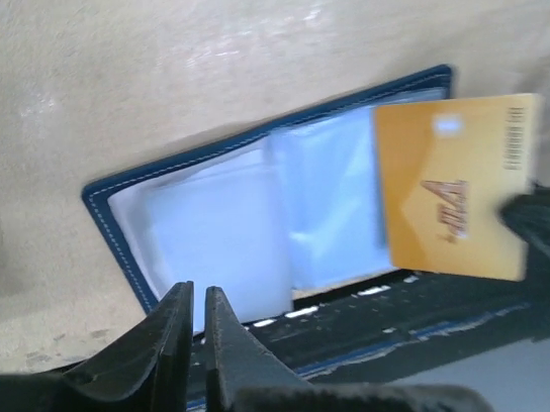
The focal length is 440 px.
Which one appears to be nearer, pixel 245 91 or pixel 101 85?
pixel 101 85

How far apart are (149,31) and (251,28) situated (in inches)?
1.37

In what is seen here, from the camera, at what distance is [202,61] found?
15.1 cm

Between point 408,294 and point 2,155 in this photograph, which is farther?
point 408,294

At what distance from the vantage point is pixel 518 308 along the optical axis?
0.324 meters

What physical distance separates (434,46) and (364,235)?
87 mm

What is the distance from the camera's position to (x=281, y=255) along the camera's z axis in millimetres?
207

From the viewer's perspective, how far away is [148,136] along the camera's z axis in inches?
6.31

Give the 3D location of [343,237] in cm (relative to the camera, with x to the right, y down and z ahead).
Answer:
(3.2, 1.5, 21.4)

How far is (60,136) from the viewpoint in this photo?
0.487 ft

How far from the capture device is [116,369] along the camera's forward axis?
0.238ft

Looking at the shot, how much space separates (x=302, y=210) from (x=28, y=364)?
16.3 centimetres

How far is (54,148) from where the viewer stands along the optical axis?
0.150 metres

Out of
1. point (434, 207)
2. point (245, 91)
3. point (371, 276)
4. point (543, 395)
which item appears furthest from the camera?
point (543, 395)

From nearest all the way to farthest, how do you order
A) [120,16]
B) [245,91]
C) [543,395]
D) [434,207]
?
1. [120,16]
2. [245,91]
3. [434,207]
4. [543,395]

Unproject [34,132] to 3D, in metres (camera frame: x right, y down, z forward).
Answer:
(-0.084, -0.026, 0.144)

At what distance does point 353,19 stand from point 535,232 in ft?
0.346

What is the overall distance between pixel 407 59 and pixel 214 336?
0.139 meters

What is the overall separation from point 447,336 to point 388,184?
173 millimetres

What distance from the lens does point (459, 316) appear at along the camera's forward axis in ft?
1.009

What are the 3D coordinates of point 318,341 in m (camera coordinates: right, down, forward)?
(0.027, 0.086, 0.276)

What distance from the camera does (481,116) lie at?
6.53 inches

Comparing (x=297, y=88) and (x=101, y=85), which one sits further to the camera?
(x=297, y=88)
